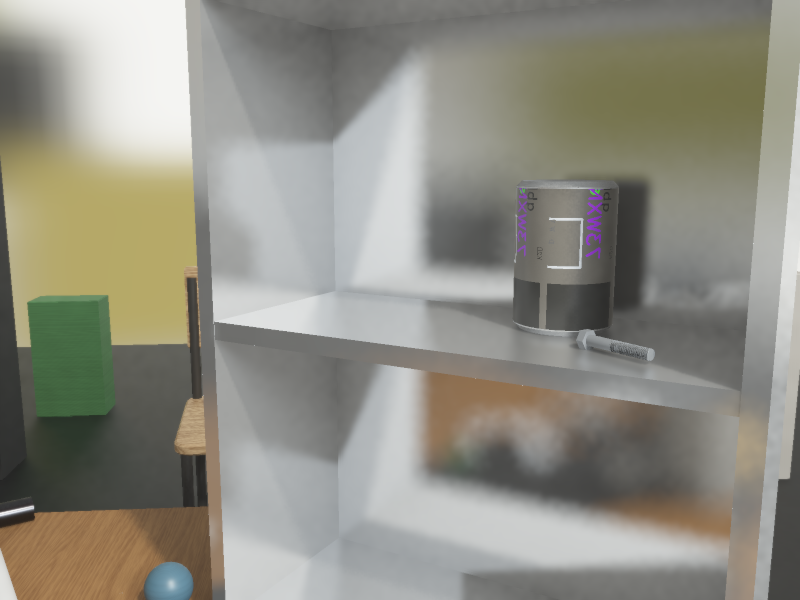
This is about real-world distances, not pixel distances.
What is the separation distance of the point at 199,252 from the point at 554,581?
0.417 m

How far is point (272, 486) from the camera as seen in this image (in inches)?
27.42

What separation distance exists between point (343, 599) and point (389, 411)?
173mm

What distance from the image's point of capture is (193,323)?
88.65 inches

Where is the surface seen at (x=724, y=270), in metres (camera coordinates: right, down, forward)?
(0.241, -0.022, 0.579)

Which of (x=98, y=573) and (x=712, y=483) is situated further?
(x=98, y=573)

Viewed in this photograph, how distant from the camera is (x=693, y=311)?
594mm

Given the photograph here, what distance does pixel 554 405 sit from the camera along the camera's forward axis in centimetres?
66.2

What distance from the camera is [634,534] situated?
25.38 inches

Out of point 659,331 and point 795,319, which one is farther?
point 795,319

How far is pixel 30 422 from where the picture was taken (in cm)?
348.1

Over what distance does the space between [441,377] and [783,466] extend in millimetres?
2582

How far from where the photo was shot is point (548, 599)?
2.258 feet

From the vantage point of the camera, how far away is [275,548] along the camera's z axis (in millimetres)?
708

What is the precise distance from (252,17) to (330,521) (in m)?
0.480

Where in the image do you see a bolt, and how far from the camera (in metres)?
(613, 346), 0.500 metres

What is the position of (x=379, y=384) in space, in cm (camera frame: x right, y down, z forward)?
(-2.0, 8.1, 74.8)

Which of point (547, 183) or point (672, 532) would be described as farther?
point (672, 532)
